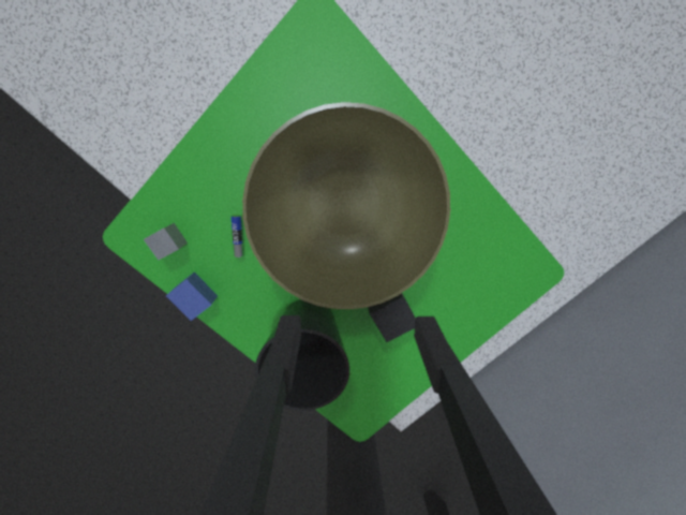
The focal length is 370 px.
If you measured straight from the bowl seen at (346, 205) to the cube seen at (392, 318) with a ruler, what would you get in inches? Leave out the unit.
5.1
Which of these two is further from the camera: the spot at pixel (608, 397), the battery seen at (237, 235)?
spot at pixel (608, 397)
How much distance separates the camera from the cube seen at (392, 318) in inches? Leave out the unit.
15.3
